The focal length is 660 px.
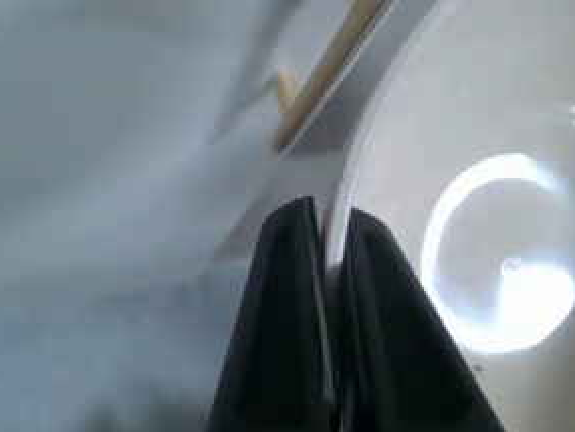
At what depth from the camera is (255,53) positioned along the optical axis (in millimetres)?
308

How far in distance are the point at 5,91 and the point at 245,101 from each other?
0.121 m

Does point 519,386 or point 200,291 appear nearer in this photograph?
point 519,386

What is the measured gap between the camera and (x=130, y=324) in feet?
2.648

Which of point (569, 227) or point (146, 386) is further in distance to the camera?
point (146, 386)

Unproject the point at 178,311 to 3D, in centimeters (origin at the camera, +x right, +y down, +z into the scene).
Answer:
(-13.9, 12.2, 83.1)

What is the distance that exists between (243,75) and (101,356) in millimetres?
556

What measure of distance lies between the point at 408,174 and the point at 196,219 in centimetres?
39.9

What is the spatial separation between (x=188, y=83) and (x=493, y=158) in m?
0.187

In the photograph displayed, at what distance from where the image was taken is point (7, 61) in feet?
0.859

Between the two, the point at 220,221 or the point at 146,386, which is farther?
the point at 146,386

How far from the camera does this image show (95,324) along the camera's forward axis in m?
0.794

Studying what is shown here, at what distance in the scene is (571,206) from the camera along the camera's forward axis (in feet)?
0.564

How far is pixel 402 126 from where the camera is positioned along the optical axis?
0.139m

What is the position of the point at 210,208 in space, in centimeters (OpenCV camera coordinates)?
(-6.1, -0.5, 52.4)

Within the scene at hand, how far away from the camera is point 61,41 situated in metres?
0.261

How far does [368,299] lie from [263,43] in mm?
230

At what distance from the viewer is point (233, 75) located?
323 mm

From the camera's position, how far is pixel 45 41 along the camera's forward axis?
0.258 metres

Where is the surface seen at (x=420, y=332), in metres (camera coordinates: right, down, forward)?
(0.018, 0.016, 0.088)

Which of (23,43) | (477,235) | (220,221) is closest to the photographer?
(477,235)

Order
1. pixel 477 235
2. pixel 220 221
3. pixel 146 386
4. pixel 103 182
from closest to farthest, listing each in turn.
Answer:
pixel 477 235 < pixel 103 182 < pixel 220 221 < pixel 146 386

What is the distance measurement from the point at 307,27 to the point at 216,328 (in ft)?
1.963
